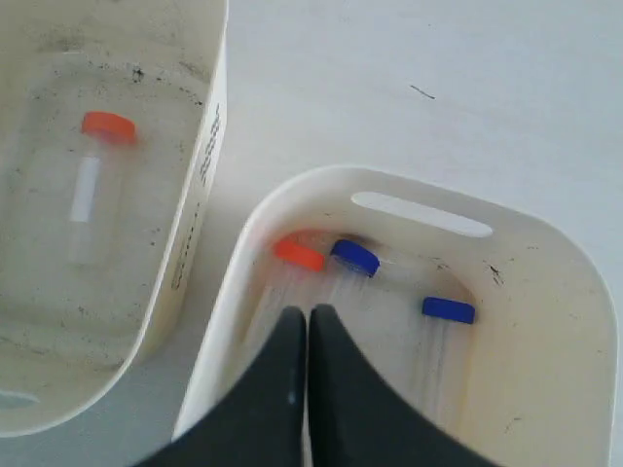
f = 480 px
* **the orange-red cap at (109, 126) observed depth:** 0.361 meters.
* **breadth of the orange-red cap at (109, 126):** 0.022 meters.
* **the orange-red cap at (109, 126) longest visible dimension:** 0.040 meters.
